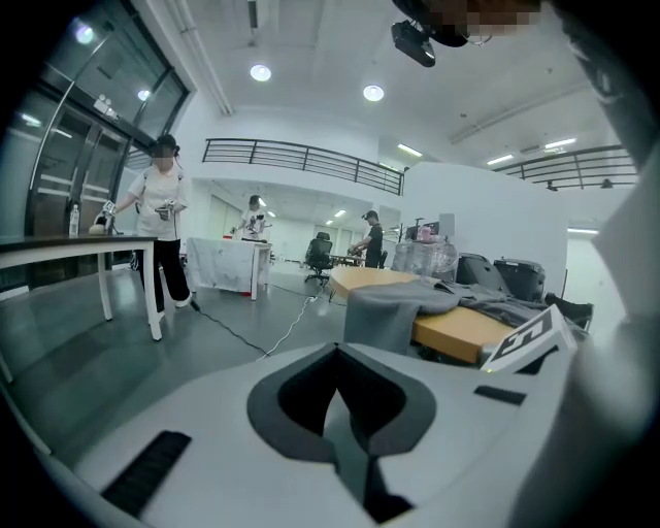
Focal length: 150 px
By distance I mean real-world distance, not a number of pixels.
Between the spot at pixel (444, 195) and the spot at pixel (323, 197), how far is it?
It comes to 10.7 feet.
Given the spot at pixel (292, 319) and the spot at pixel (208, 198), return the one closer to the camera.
The spot at pixel (292, 319) is closer to the camera.
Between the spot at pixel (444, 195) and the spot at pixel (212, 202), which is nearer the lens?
Pretty sure it's the spot at pixel (444, 195).
